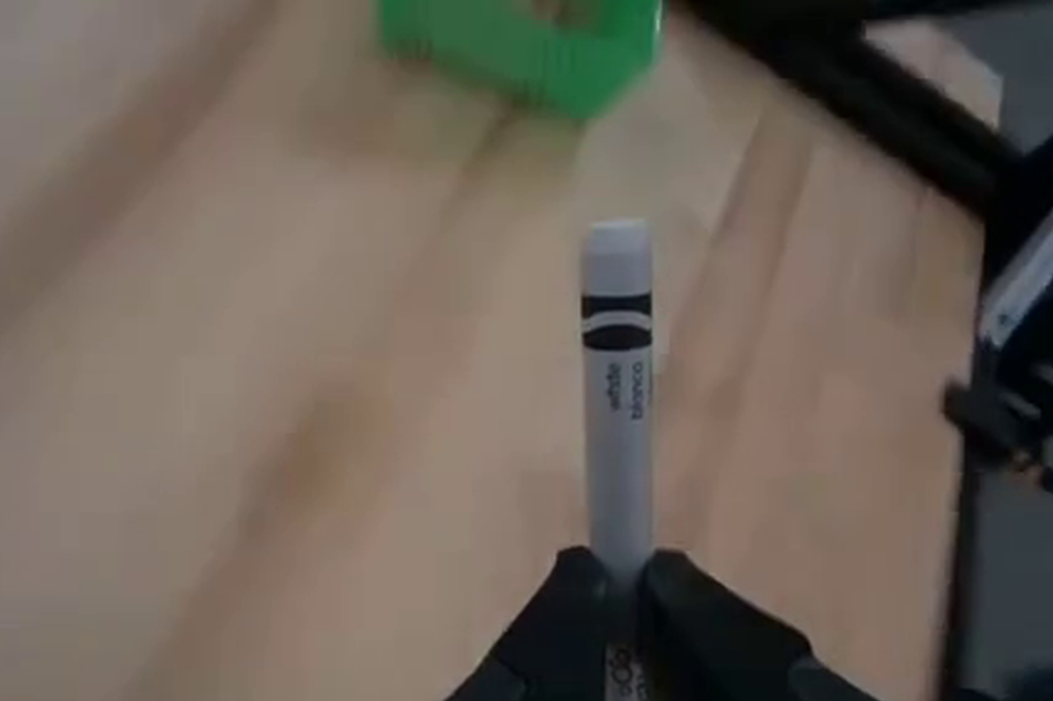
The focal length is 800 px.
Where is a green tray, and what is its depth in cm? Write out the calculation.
Position in the image: (512, 38)
Endpoints: (426, 61), (653, 61)
Size in the image = 653 − 426 = 227 px
True size ≈ 12.1 cm
Distance = focal length × true size / size in the image = 800 × 12.1 / 227 = 42.6 cm
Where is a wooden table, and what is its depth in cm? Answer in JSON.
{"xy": [134, 421], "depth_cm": 30.7}
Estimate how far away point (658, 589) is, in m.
0.090
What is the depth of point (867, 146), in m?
0.563
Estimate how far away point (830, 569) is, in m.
0.414
